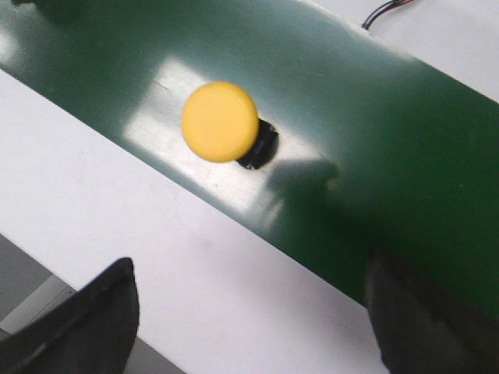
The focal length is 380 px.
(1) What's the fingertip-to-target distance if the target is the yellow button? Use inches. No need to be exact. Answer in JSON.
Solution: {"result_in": 2}
